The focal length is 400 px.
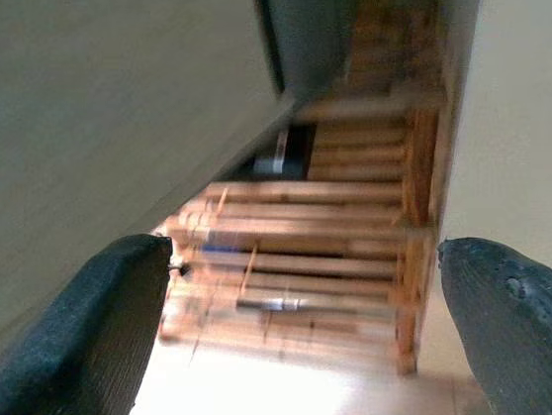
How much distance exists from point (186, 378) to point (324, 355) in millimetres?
303

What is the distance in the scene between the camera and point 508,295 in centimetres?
6.9

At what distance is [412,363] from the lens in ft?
2.370

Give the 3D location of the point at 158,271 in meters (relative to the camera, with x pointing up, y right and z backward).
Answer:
(-0.015, -0.027, -0.092)

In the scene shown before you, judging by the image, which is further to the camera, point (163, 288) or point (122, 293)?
point (163, 288)

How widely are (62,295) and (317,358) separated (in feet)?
2.734

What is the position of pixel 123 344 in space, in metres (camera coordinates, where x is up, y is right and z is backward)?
(-0.024, -0.027, -0.071)

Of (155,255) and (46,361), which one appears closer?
(46,361)

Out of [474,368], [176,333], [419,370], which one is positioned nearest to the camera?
[474,368]

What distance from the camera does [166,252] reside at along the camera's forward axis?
99 millimetres

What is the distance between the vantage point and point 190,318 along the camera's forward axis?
0.915 metres

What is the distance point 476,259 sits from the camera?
8.2cm

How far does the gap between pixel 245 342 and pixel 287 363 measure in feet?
0.335

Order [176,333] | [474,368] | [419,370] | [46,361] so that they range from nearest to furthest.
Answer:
[46,361]
[474,368]
[419,370]
[176,333]

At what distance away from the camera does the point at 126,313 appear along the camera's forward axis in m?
0.072

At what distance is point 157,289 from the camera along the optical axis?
0.301 feet

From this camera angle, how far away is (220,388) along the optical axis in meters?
0.829

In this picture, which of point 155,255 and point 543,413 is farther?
point 155,255

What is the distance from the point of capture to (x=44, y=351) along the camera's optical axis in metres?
0.058

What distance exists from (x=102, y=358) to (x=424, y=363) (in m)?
0.718

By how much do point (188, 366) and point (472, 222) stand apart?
70.1cm

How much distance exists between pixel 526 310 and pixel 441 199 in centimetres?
35.7

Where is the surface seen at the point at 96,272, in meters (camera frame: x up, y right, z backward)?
(-0.012, -0.033, -0.072)
